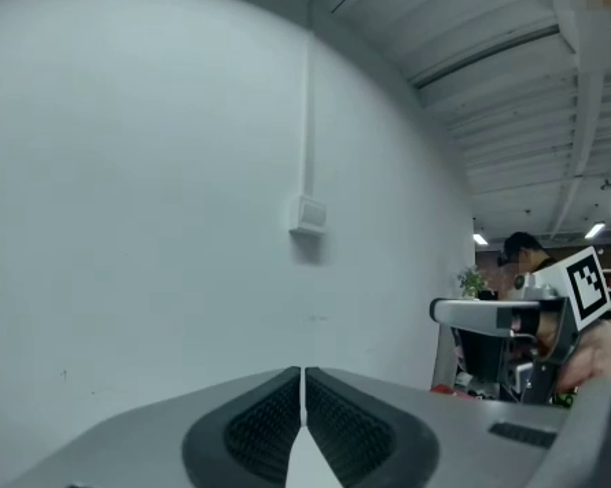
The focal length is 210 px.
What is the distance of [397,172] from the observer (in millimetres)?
883

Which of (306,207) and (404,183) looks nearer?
(306,207)

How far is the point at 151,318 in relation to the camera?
31.8cm

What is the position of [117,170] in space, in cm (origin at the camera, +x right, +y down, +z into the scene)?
(-36.0, -15.4, 31.0)

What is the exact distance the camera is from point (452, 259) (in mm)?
1241

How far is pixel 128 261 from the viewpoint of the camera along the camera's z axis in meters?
0.31

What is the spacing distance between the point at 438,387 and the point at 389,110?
48.83 inches

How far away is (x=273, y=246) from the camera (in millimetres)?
490

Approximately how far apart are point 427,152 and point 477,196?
2.59m

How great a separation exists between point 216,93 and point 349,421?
0.64 meters

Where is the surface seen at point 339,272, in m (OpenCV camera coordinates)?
(0.102, 0.082, 0.604)

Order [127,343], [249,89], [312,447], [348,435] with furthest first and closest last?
[249,89], [312,447], [127,343], [348,435]

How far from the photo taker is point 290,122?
56.5 centimetres

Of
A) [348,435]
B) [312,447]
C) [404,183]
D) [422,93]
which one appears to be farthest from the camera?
[422,93]

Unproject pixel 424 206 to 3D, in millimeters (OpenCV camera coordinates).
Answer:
(629, -209, 1024)

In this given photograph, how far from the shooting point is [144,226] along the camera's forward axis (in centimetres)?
33.4

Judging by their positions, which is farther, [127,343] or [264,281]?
[264,281]

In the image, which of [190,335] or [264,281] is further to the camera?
[264,281]

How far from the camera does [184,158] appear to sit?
15.38 inches

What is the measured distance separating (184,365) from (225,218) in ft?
1.05

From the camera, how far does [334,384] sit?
0.279ft

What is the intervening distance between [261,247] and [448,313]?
387 millimetres

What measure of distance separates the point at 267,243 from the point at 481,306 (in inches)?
16.40
